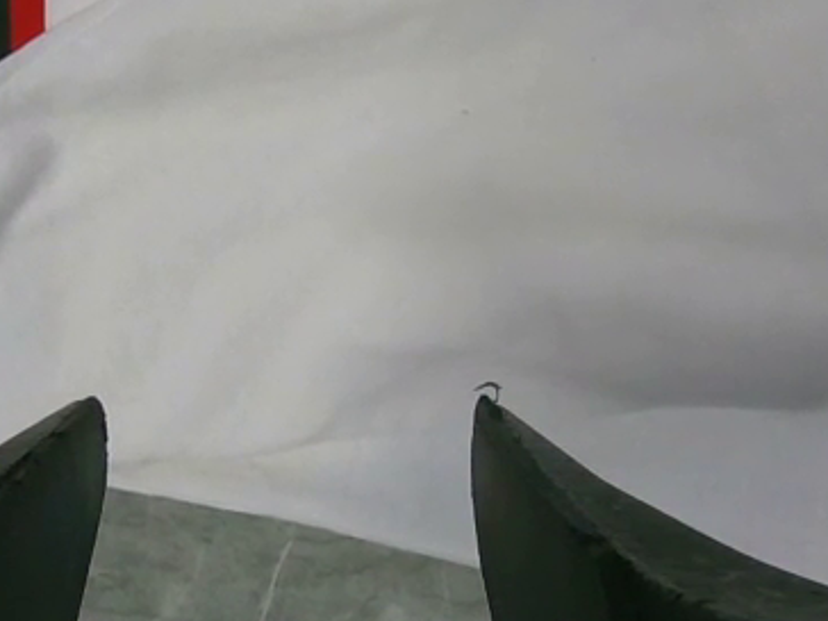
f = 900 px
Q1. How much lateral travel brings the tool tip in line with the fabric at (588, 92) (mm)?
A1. 65 mm to the right.

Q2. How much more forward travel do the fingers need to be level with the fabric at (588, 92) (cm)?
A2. 8.4 cm.

